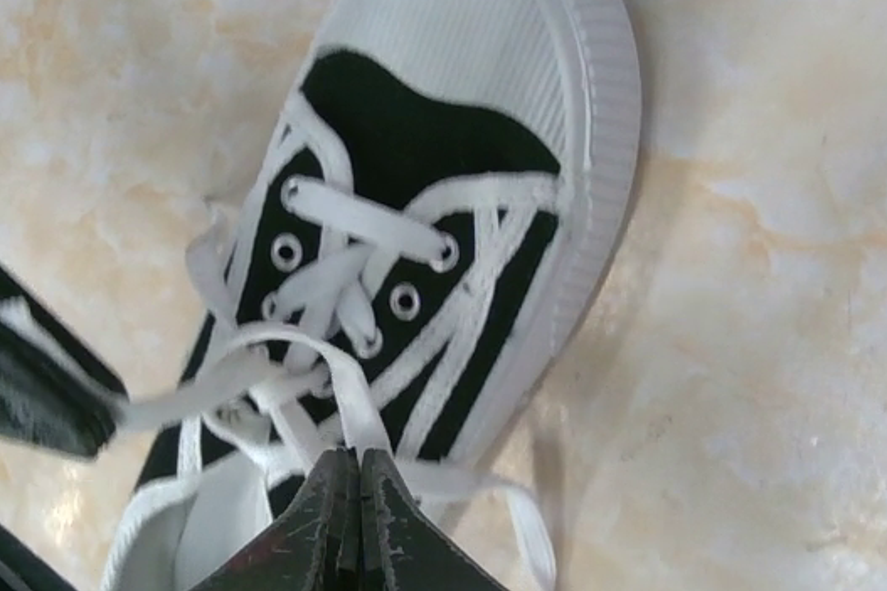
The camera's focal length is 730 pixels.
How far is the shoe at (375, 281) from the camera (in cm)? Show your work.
Actual size ≈ 10.9 cm
Edges: (193, 246), (578, 320)
Size in the image = √((578 - 193)² + (320 - 246)²) = 392 px
Depth = focal length × actual size / size in the image = 730 × 10.9 / 392 = 20.3 cm
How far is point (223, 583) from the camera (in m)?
0.081
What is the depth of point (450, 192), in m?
0.177
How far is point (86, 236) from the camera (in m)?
0.294
